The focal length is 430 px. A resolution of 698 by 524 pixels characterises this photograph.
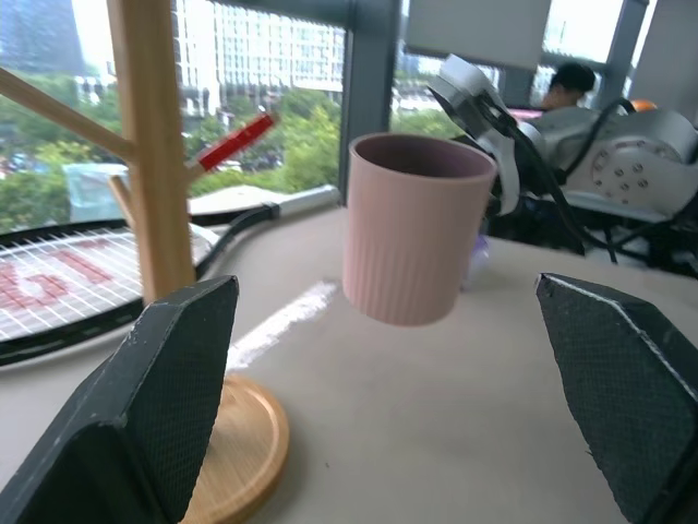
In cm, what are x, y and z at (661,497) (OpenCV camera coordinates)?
(4.5, 3.4, 6.1)

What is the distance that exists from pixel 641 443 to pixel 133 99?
0.637ft

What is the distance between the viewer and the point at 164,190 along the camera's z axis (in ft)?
0.621

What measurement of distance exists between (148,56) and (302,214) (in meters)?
0.534

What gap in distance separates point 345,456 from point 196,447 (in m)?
0.209

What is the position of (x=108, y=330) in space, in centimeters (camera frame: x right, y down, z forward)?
(-19.9, 5.5, 35.1)

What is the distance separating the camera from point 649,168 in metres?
0.311

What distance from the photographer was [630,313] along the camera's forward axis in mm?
71

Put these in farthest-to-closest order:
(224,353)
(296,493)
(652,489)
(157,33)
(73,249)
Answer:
(73,249) → (296,493) → (157,33) → (224,353) → (652,489)

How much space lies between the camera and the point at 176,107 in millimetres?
181

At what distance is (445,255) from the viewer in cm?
24.0

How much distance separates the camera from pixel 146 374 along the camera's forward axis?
60mm

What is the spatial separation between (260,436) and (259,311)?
0.163 m

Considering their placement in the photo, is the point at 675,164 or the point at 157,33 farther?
the point at 675,164

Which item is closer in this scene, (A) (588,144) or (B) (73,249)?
(A) (588,144)

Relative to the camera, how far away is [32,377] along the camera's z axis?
296mm

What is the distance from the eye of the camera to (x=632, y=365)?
0.068 m

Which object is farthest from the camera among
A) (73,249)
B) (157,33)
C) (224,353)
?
(73,249)

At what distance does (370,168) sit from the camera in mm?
228

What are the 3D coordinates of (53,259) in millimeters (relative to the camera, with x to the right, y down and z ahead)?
(-331, -5, 474)

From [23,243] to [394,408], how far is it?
48.8 centimetres

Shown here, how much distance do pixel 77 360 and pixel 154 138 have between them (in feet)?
0.731
